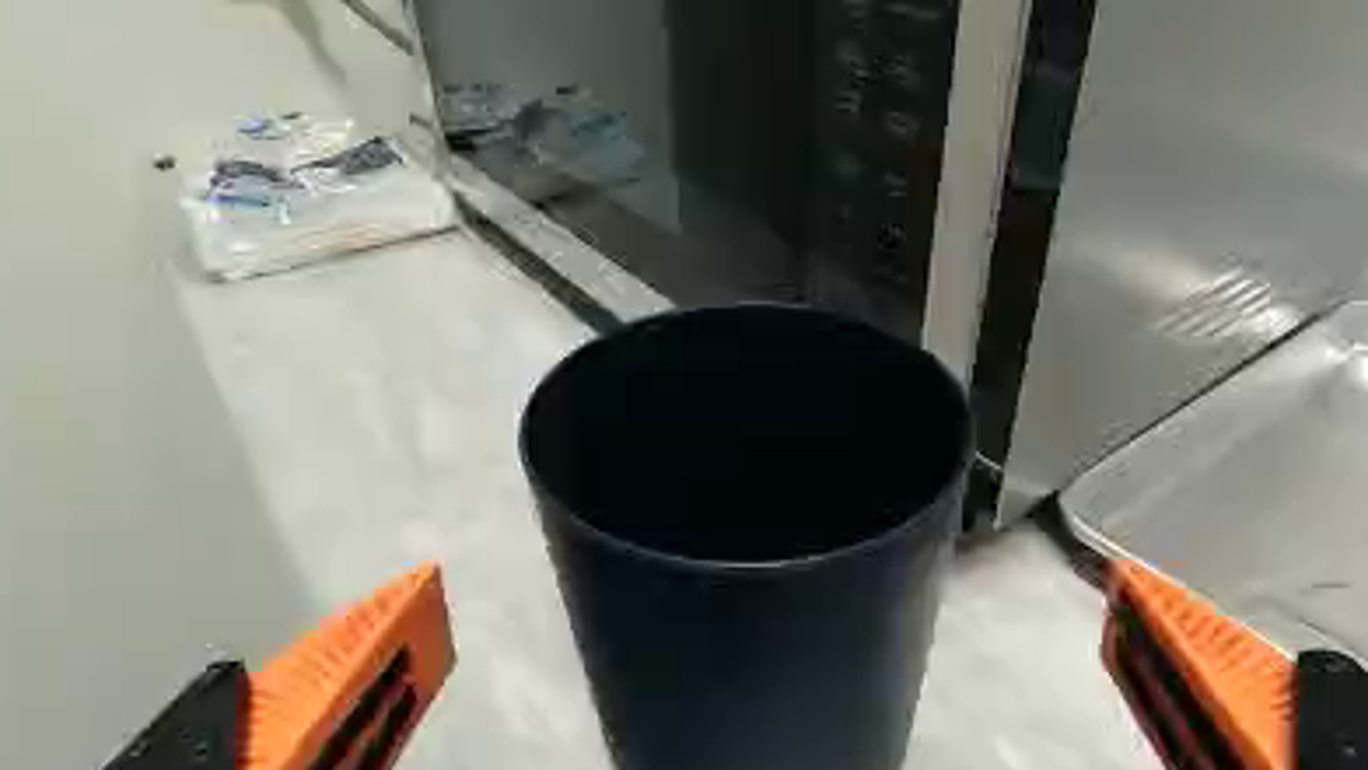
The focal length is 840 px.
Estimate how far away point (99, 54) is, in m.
0.59
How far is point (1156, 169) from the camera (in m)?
0.28
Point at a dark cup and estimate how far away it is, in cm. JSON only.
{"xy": [743, 467], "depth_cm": 21.9}
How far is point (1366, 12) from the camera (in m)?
0.34
